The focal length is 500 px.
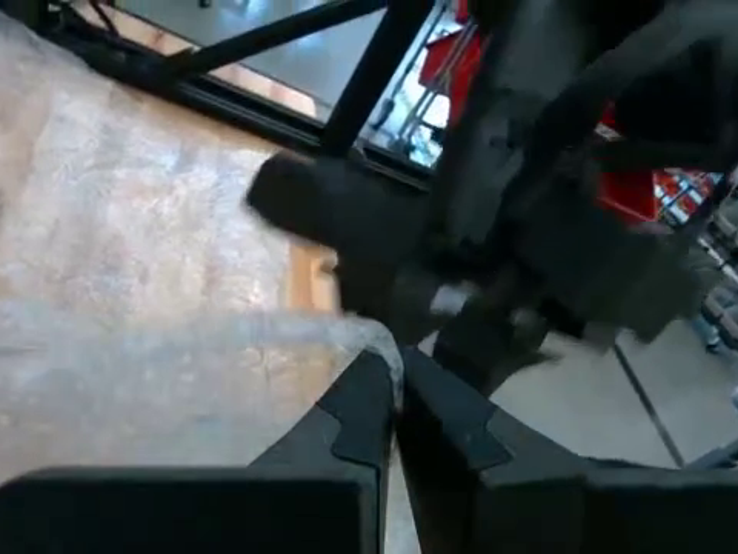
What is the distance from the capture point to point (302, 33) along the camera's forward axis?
53.1 centimetres

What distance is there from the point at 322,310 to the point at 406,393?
365 mm

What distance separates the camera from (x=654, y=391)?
2.456m

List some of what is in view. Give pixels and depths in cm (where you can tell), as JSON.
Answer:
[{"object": "bubble wrap", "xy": [332, 330]}, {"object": "table", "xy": [106, 254], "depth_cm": 36.8}]

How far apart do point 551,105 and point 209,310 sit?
288 mm

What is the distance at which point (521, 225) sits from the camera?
194mm

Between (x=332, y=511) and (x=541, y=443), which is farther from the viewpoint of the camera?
(x=541, y=443)

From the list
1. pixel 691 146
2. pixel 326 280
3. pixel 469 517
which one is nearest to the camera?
pixel 469 517

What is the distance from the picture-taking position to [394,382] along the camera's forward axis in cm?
8.8

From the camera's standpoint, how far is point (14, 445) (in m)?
0.254

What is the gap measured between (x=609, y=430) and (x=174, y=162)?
2.092 metres

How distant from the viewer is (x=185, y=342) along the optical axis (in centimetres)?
34.9

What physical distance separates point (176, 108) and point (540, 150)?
475 millimetres

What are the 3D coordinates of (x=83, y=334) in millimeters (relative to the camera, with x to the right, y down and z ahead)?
(-186, 38, 315)

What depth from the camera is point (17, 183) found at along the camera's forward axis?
0.367 meters

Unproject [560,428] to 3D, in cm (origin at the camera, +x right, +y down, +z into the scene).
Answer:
(71.9, 57.1, 189.5)

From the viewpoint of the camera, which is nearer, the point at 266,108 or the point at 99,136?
the point at 99,136

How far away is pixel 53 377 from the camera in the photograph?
0.287 metres
